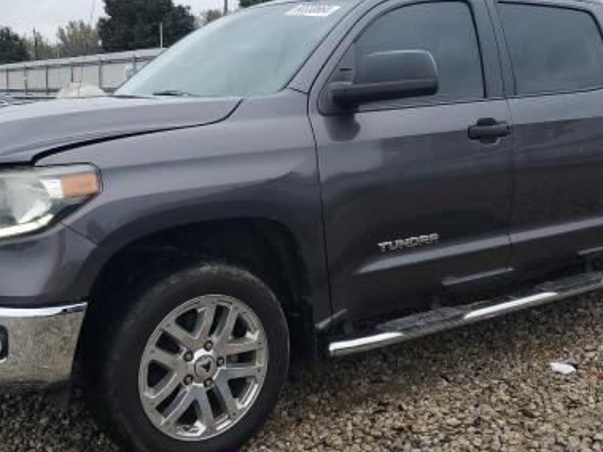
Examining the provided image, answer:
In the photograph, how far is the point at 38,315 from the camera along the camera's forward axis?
263cm

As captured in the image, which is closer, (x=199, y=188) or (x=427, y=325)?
(x=199, y=188)

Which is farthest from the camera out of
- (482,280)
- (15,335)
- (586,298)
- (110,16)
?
(110,16)

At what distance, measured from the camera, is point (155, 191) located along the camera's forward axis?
281 centimetres

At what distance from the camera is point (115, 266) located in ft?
9.82

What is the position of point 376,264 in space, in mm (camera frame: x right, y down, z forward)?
(326, 171, 3401)

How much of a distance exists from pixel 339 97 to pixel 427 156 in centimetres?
54

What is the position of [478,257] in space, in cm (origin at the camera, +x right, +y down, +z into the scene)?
(85, 15, 375)

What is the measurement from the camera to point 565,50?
427 cm

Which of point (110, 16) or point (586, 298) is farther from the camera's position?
point (110, 16)

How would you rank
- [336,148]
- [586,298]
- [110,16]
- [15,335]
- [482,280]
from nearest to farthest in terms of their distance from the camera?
1. [15,335]
2. [336,148]
3. [482,280]
4. [586,298]
5. [110,16]

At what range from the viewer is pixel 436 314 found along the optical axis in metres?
3.66

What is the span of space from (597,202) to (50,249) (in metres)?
2.94

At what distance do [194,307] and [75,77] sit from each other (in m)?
23.8

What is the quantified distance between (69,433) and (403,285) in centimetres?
161

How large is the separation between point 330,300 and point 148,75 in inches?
66.4

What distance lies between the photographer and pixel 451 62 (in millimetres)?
3744

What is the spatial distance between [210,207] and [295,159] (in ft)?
1.38

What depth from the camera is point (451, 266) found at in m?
3.66

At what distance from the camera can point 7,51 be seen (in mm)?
68987

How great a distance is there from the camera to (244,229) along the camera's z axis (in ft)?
10.5

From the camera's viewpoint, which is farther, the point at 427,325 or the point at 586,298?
the point at 586,298

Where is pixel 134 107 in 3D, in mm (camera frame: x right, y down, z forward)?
(-641, -454, 3005)
